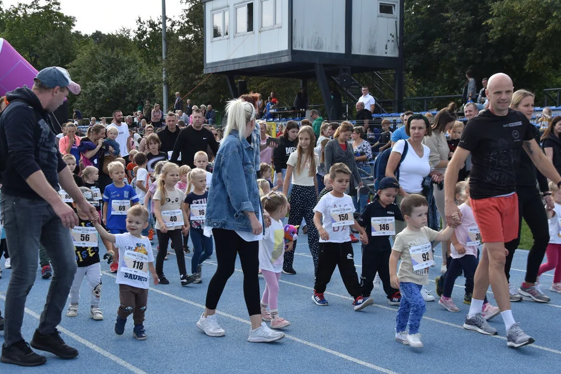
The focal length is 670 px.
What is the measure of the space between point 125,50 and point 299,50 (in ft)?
166

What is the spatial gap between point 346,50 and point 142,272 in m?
21.8

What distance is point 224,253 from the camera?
576 centimetres

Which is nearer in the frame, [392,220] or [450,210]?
[450,210]

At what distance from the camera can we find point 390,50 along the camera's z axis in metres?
27.9

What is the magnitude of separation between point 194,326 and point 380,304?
217 cm

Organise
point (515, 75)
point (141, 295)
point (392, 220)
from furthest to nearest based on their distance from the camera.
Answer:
point (515, 75), point (392, 220), point (141, 295)

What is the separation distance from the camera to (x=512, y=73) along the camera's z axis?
105 feet

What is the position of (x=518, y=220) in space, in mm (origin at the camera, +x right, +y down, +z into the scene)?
(2140, 303, 5982)

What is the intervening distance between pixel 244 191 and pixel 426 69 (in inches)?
1165

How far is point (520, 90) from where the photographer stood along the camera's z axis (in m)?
6.60

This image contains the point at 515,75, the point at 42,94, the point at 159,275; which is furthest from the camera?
the point at 515,75

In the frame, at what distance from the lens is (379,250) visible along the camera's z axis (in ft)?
23.7

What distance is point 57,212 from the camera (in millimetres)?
4696

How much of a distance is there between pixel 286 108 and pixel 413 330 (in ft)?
70.9

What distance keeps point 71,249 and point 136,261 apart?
804 millimetres

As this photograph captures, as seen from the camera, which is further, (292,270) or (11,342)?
(292,270)

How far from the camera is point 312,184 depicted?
932 centimetres

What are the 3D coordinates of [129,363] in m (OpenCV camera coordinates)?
(-1.22, 1.43, 5.39)

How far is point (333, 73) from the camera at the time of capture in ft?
95.0

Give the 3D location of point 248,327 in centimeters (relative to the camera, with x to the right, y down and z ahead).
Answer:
(-31, 137, 648)

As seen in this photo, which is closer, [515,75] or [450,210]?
[450,210]

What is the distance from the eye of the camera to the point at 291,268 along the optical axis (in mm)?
9359
